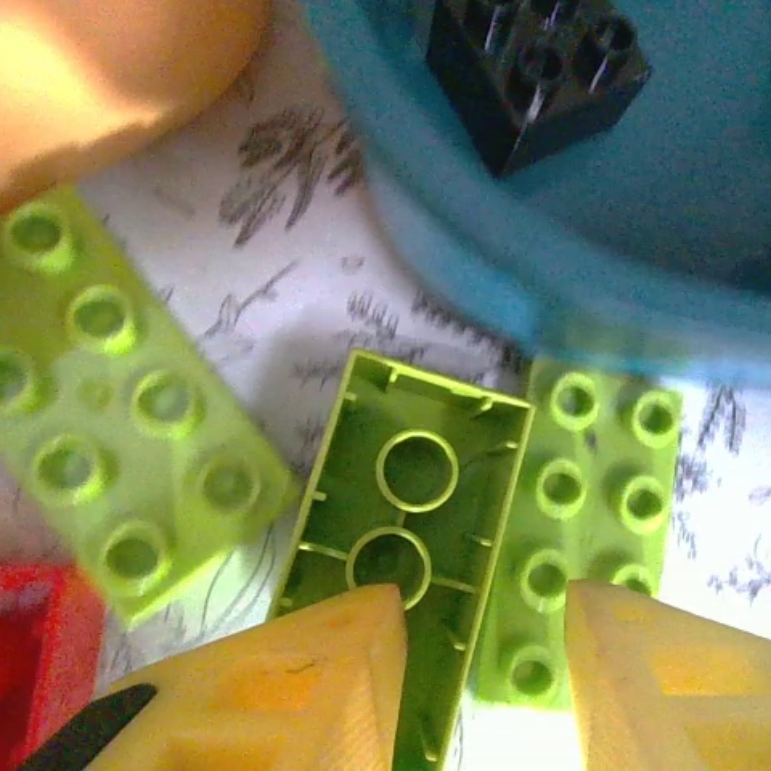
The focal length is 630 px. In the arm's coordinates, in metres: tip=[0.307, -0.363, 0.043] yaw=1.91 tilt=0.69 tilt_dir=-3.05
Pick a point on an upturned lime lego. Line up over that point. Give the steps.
Upturned lime lego: pixel (403, 484)
Going straight down, the gripper lands at: (469, 605)
Error right in the image ~ -0.011 m
Error up in the image ~ 0.021 m
Image right, in the arm's axes = (cos(yaw), sin(yaw)) = (cos(1.91), sin(1.91)) = (-0.333, 0.943)
Image up, in the arm's axes = (-sin(yaw), cos(yaw)) = (-0.943, -0.333)
Move = error right * image right + error up * image up = -0.011 * (-0.333, 0.943) + 0.021 * (-0.943, -0.333) = (-0.016, -0.017) m
Target = tip + move = (0.307, -0.363) + (-0.016, -0.017) = (0.291, -0.380) m
Distance to move = sqrt((-0.016)**2 + (-0.017)**2) = 0.023 m
Lined up to begin with (within 0.02 m)? 0.023 >= 0.02, so no
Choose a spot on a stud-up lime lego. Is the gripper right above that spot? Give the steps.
Stud-up lime lego: pixel (603, 484)
Going straight down, the gripper lands at: (469, 605)
Error right in the image ~ 0.026 m
Error up in the image ~ 0.020 m
Image right, in the arm's axes = (cos(yaw), sin(yaw)) = (cos(1.91), sin(1.91)) = (-0.333, 0.943)
Image up, in the arm's axes = (-sin(yaw), cos(yaw)) = (-0.943, -0.333)
Move = error right * image right + error up * image up = 0.026 * (-0.333, 0.943) + 0.020 * (-0.943, -0.333) = (-0.028, 0.018) m
Target = tip + move = (0.307, -0.363) + (-0.028, 0.018) = (0.279, -0.345) m
Distance to move = sqrt((-0.028)**2 + 0.018**2) = 0.033 m
Lined up (within 0.02 m)? 0.033 >= 0.02, so no
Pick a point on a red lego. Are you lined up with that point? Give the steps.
Red lego: pixel (0, 644)
Going straight down, the gripper lands at: (469, 605)
Error right in the image ~ -0.068 m
Error up in the image ~ -0.003 m
Image right, in the arm's axes = (cos(yaw), sin(yaw)) = (cos(1.91), sin(1.91)) = (-0.333, 0.943)
Image up, in the arm's axes = (-sin(yaw), cos(yaw)) = (-0.943, -0.333)
Move = error right * image right + error up * image up = -0.068 * (-0.333, 0.943) + (-0.003) * (-0.943, -0.333) = (0.025, -0.063) m
Target = tip + move = (0.307, -0.363) + (0.025, -0.063) = (0.332, -0.426) m
Distance to move = sqrt(0.025**2 + (-0.063)**2) = 0.068 m
Lined up (within 0.02 m)? 0.068 >= 0.02, so no
